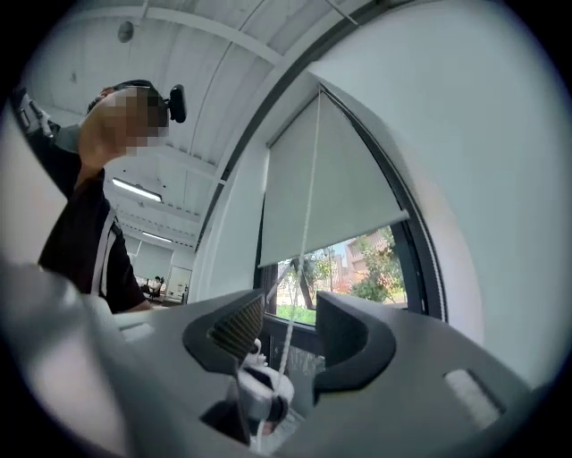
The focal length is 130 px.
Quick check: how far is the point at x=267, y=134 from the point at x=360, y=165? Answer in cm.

109.7

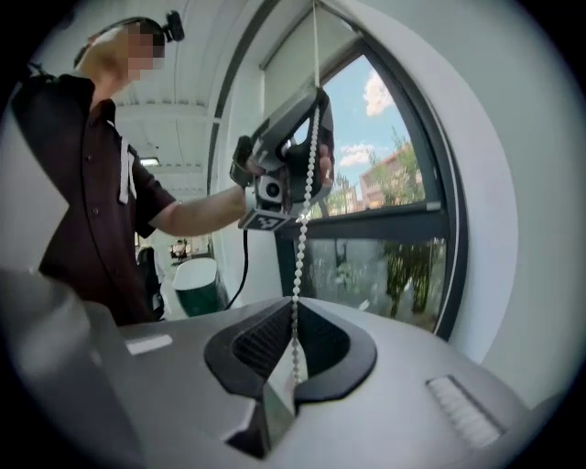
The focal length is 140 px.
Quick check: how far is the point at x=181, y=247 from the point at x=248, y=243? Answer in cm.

593.6

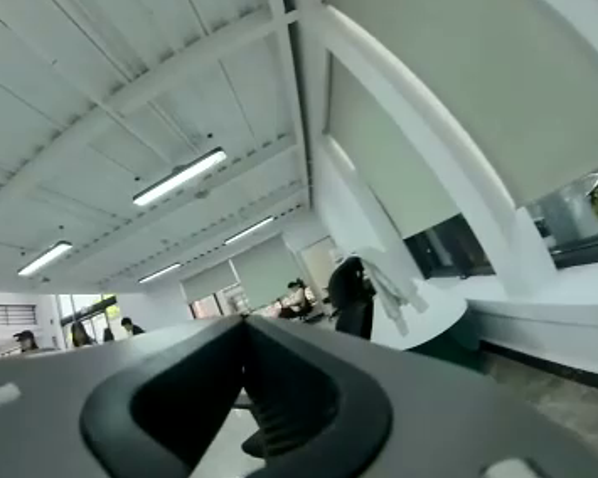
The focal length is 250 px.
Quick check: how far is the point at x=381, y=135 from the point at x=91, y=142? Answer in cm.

248.4

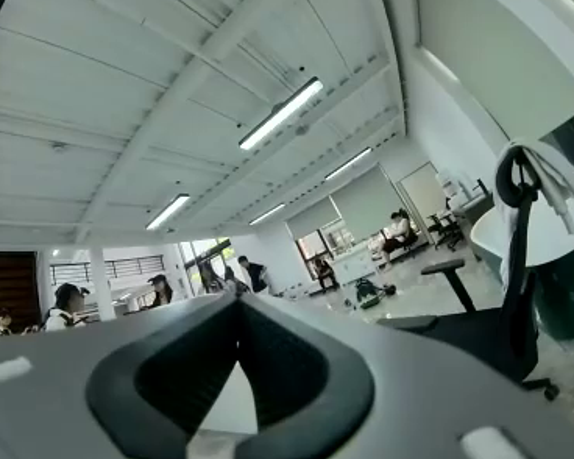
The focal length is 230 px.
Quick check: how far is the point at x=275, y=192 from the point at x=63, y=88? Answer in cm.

403.6

